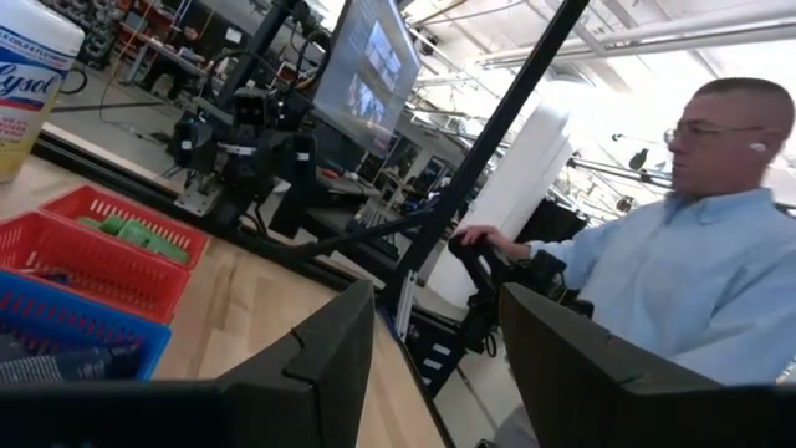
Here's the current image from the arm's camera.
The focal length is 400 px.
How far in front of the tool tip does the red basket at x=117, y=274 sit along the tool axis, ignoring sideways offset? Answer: approx. 215 millimetres
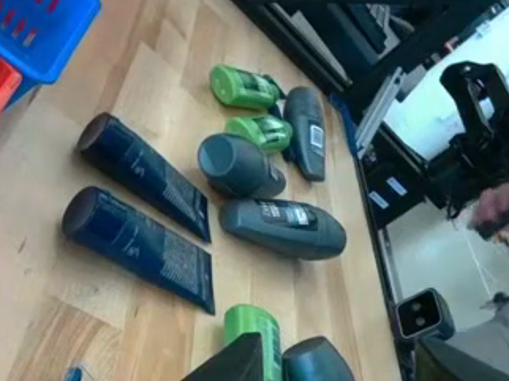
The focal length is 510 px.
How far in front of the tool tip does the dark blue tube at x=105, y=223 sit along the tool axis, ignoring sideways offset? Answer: approx. 137 millimetres
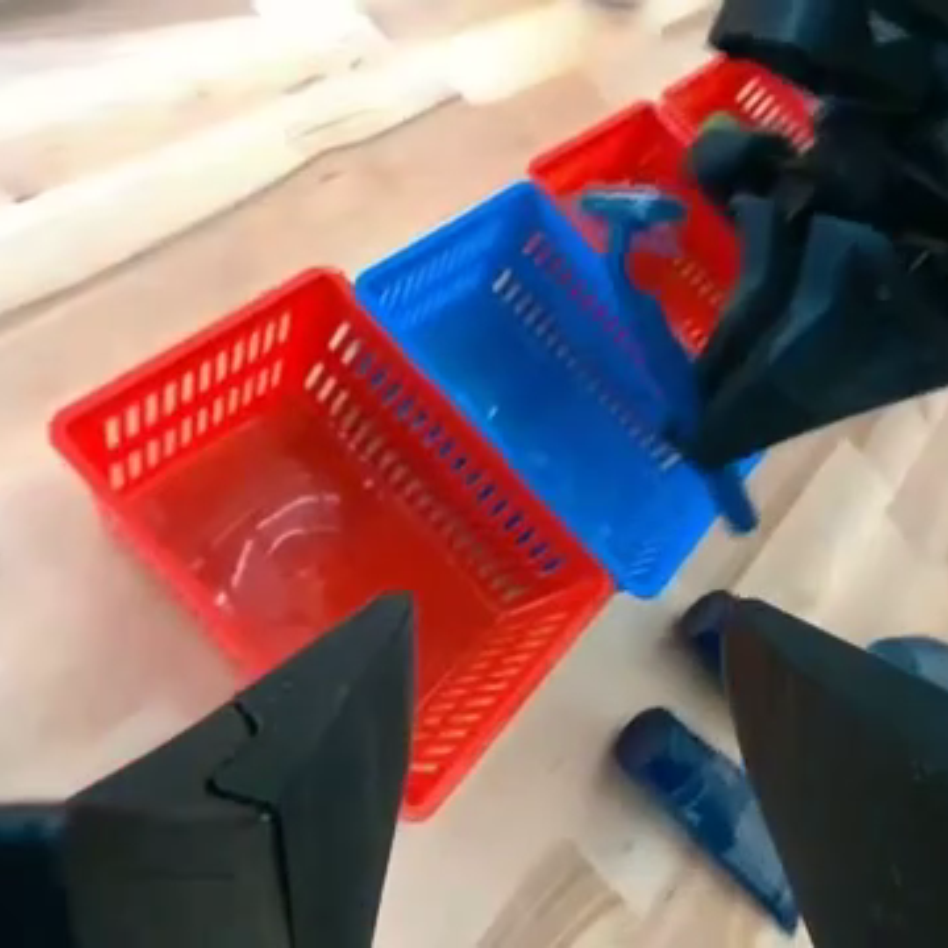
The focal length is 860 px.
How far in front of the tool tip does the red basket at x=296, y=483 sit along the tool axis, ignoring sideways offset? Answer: approx. 204 millimetres
